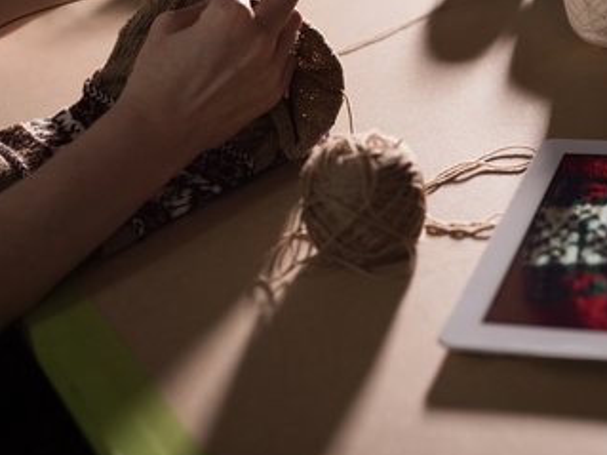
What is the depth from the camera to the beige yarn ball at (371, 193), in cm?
76.7
